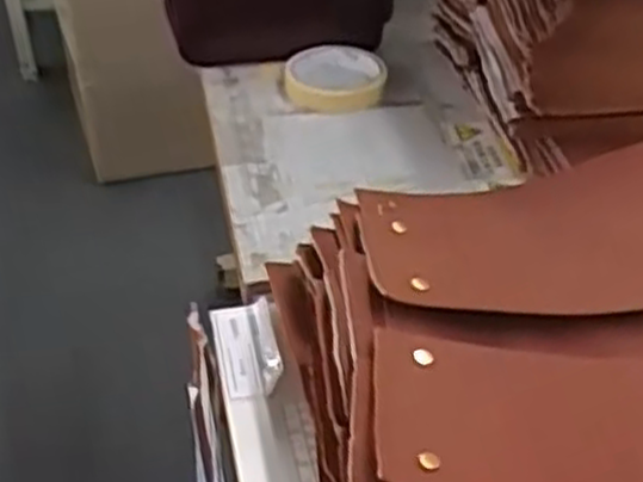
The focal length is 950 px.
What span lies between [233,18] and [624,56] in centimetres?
33.0

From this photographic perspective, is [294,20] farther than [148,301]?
No

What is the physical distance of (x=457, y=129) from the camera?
2.615 feet

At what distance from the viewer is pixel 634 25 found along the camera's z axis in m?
0.656

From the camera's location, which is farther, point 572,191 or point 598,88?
point 598,88

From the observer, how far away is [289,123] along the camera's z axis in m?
0.813

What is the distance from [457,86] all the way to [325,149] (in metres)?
0.134

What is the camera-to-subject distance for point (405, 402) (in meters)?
0.456

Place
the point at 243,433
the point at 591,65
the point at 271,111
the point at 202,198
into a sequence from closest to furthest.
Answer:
the point at 243,433 < the point at 591,65 < the point at 271,111 < the point at 202,198

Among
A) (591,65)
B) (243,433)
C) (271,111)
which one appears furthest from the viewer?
(271,111)

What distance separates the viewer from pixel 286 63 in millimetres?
848

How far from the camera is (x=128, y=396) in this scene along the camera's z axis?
5.396ft

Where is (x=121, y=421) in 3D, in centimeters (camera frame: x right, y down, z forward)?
(-33.5, 30.5, 158.9)

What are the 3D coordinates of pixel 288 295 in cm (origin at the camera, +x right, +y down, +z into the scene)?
(-2.1, 3.6, 61.8)

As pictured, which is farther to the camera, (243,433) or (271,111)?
(271,111)

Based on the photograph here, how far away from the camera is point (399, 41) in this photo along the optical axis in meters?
0.903

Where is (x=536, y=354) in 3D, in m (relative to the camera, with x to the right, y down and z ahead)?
(0.116, 0.061, 0.501)

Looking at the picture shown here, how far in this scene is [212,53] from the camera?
855 millimetres

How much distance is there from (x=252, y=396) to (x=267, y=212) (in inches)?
6.75

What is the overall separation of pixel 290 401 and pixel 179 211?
1210mm

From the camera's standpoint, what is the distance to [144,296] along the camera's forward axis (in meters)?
1.820

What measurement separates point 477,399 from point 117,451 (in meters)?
1.196

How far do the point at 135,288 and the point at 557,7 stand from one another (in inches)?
52.70
